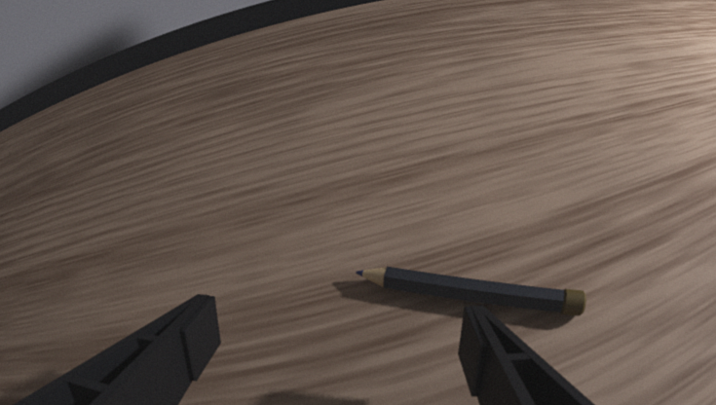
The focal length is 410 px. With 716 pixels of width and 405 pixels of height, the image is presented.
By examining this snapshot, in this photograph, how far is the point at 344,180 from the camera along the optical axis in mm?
213

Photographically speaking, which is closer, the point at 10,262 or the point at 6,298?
the point at 6,298

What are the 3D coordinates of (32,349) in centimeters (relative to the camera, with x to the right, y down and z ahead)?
(-17.3, 7.9, 15.9)

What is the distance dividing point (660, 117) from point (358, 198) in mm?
204

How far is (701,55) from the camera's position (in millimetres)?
267

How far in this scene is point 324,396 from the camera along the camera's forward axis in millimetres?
133

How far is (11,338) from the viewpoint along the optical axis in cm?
16.5

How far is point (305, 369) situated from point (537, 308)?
88 millimetres

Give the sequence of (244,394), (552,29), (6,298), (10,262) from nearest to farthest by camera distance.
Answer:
(244,394)
(6,298)
(10,262)
(552,29)

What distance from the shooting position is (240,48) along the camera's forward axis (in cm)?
39.0

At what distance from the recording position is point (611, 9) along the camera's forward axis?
0.354 m

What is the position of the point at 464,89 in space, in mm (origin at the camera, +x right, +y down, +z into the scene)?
(71, -77, 262)

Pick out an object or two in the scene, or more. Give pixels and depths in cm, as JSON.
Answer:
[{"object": "pencil", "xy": [478, 290], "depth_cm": 14.3}]

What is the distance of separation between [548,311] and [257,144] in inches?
7.59

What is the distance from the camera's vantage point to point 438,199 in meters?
0.193

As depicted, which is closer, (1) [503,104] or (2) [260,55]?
(1) [503,104]

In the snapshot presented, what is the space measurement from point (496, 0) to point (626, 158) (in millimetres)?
281

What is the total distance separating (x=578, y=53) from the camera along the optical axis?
0.283 m
